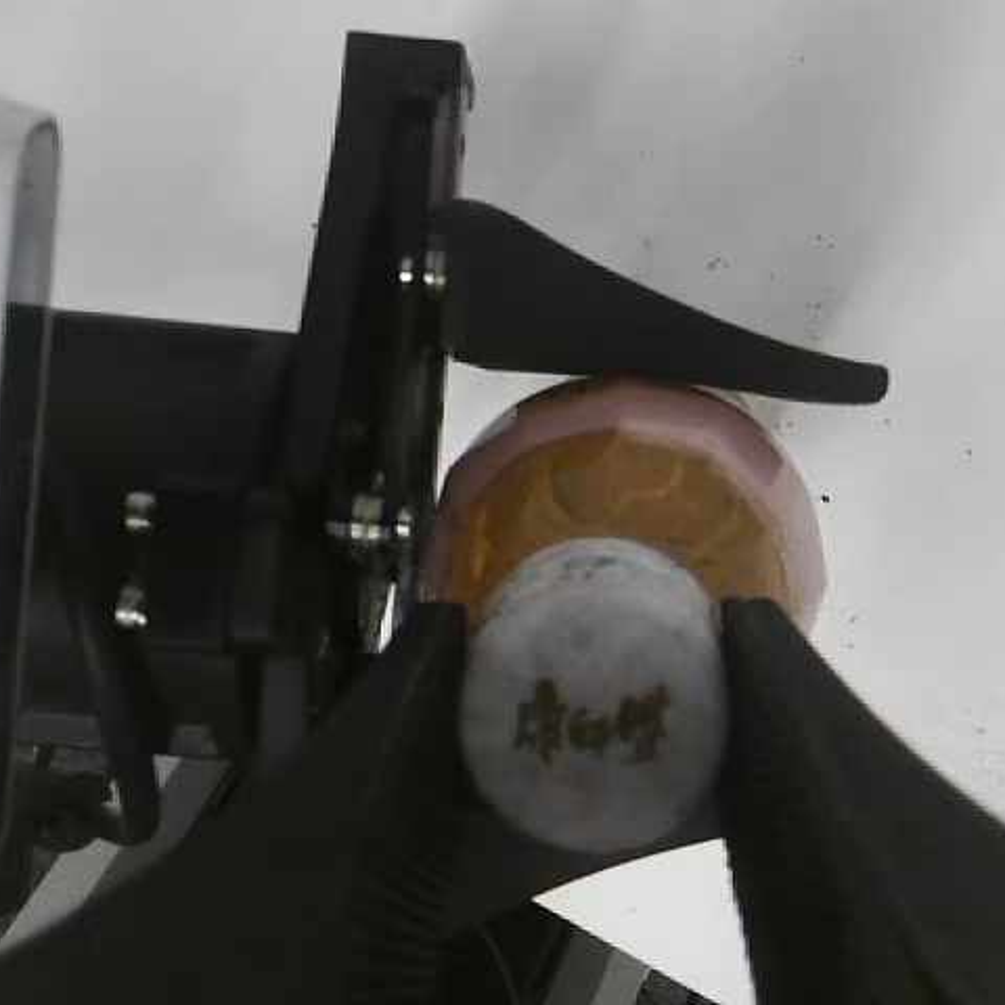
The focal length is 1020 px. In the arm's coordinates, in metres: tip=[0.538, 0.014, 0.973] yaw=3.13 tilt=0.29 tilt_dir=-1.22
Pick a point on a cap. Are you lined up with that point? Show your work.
Cap: at (589, 694)
Where the gripper would land: (598, 679)
Error right in the image ≈ 0.001 m
Error up in the image ≈ 0.006 m
Image right, in the arm's axes = (cos(yaw), sin(yaw)) = (cos(3.13), sin(3.13)) = (-1.000, 0.012)
Image up, in the arm's axes = (-sin(yaw), cos(yaw)) = (-0.012, -1.000)
Move = error right · image right + error up · image up = 0.001 · (-1.000, 0.012) + 0.006 · (-0.012, -1.000) = (-0.001, -0.006) m
Target = tip + move = (0.538, 0.014) + (-0.001, -0.006) = (0.537, 0.008) m
Distance to move = √((-0.001)² + (-0.006)²) = 0.006 m
Lined up (within 0.02 m)? 0.006 < 0.02, so yes
